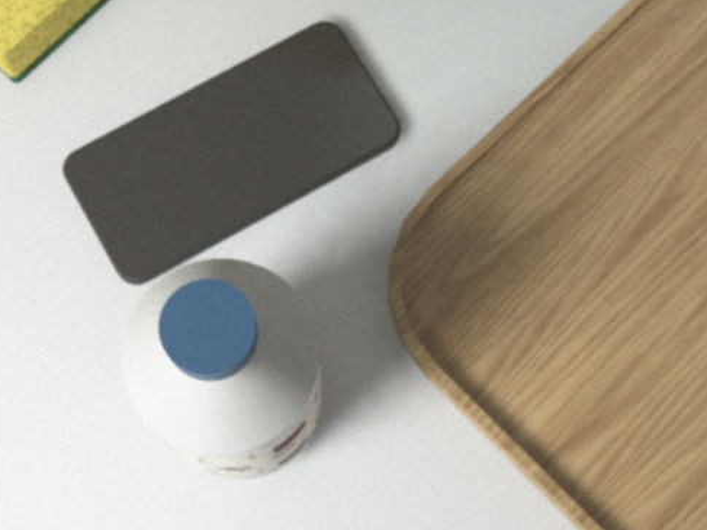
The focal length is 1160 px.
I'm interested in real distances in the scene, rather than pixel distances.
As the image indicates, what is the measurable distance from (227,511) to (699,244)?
0.237m

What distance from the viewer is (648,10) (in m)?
0.549

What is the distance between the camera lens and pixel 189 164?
0.519m

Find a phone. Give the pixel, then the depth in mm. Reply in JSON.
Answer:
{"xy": [230, 151], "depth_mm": 521}

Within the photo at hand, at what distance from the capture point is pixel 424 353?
495 mm

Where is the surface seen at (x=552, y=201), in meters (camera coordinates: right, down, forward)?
(0.089, -0.029, 0.524)

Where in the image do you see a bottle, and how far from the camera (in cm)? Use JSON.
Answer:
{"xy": [225, 366], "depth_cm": 35.1}

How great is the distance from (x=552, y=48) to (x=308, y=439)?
215 mm

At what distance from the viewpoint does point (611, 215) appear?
0.523 metres

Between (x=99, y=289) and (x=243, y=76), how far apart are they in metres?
0.117

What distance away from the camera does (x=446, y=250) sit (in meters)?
0.517

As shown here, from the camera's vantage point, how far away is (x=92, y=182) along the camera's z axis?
20.30 inches

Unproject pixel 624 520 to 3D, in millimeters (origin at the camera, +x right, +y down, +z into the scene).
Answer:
(113, 107, 488)

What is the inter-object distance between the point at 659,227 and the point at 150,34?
0.819 feet

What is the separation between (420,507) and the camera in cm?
49.0

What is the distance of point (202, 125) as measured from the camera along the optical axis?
0.524 meters
